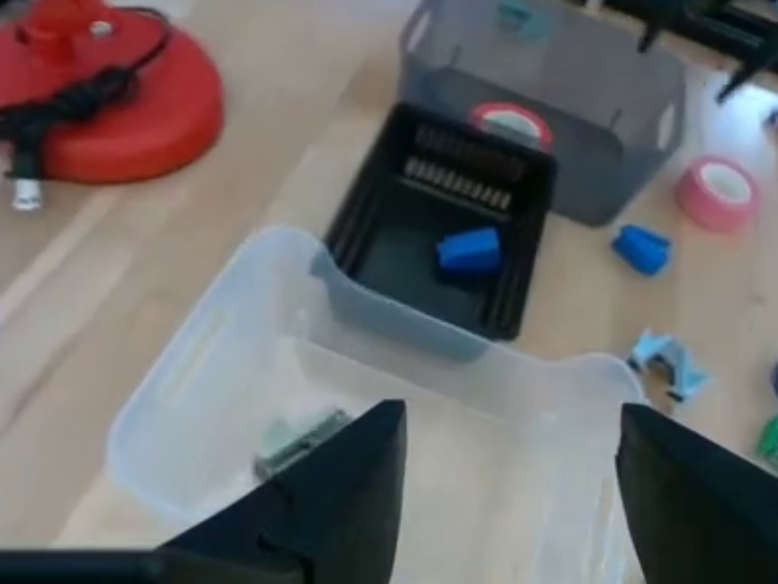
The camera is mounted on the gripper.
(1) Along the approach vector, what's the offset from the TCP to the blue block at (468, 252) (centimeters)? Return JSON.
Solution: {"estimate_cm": 29.2}
